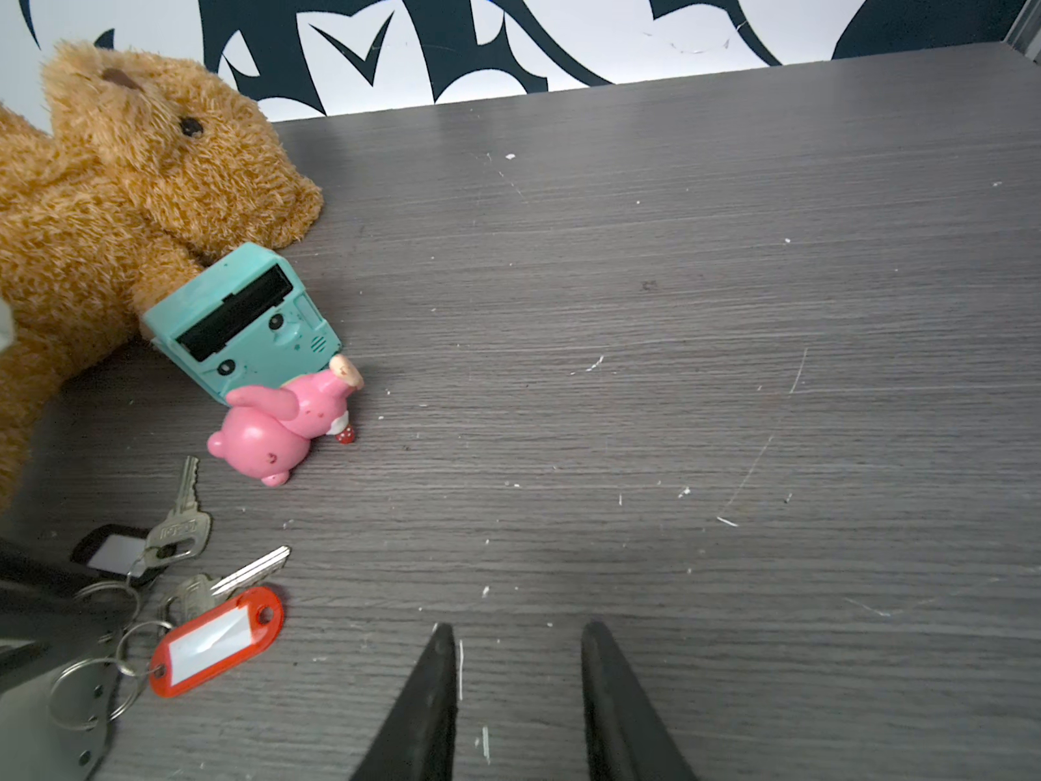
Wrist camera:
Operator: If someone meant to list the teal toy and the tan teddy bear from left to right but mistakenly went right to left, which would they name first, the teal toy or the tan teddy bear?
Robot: The teal toy
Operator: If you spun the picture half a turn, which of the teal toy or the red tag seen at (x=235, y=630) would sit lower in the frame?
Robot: The teal toy
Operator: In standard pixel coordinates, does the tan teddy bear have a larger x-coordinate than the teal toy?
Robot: No
